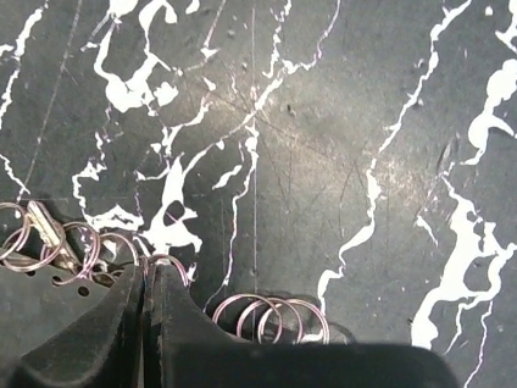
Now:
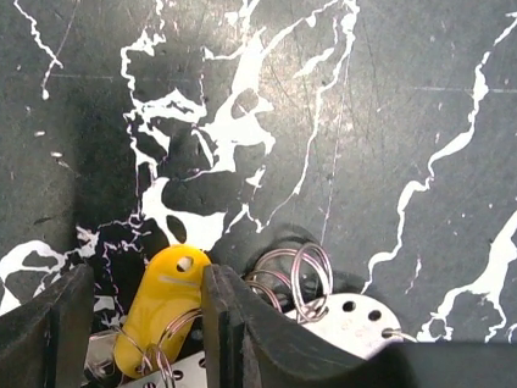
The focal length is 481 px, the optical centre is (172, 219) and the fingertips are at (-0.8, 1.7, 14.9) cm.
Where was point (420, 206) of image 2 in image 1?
[337, 292]
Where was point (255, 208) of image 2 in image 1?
[192, 298]
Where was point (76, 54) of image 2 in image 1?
[39, 182]
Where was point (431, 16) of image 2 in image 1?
[320, 134]
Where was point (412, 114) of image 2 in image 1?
[317, 213]
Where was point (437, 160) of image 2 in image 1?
[346, 251]
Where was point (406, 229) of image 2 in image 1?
[328, 313]
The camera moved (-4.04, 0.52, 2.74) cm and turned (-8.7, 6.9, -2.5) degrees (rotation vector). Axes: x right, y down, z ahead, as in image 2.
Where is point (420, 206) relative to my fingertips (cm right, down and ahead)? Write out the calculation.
In image 1: (337, 292)
Lens distortion: small
Without the rotation = (337, 292) rotated by (8.7, -6.9, 2.5) degrees = (271, 223)
Shift in x = 271 - 420 = -149 px
Pixels from centre = 271 - 172 = 99 px
Depth = (focal length × move right - pixels from centre × move ahead) / shift = (481 × (-4.04) - 99 × 2.74) / (-149) = (-1943.24 - 271.26) / (-149) = -2214.5 / (-149) = 14.9 cm
Right of the camera = (x - centre x) × depth / focal length = (420 - 172) × 14.9 / 481 = 7.7 cm
Down from the camera = (y - centre y) × depth / focal length = (206 - 219) × 14.9 / 481 = -0.4 cm
Offset = (right, down, depth) - fingertips = (7.7, -0.4, 14.9) - (-0.8, 1.7, 14.9) = (8.5, -2.1, 0.0) cm
If I closed now, would that point be between the fingertips? no
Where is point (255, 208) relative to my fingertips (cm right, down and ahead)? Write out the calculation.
In image 1: (192, 298)
Lens distortion: small
Without the rotation = (192, 298) rotated by (8.7, -6.9, 2.5) degrees = (132, 224)
Shift in x = 132 - 255 = -123 px
Pixels from centre = 132 - 172 = -40 px
Depth = (focal length × move right - pixels from centre × move ahead) / shift = (481 × (-4.04) - (-40) × 2.74) / (-123) = (-1943.24 - (-109.6)) / (-123) = -1833.64 / (-123) = 14.9 cm
Right of the camera = (x - centre x) × depth / focal length = (255 - 172) × 14.9 / 481 = 2.6 cm
Down from the camera = (y - centre y) × depth / focal length = (208 - 219) × 14.9 / 481 = -0.3 cm
Offset = (right, down, depth) - fingertips = (2.6, -0.3, 14.9) - (-0.8, 1.7, 14.9) = (3.4, -2.0, 0.0) cm
If I closed now, would that point be between the fingertips? maybe
